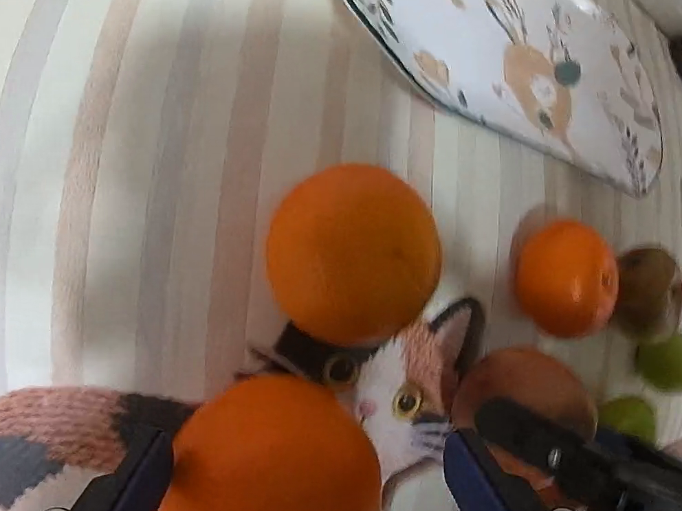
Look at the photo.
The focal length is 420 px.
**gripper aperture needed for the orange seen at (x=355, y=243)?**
It measures about 6.1 centimetres.

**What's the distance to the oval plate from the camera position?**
The depth is 18.0 centimetres.

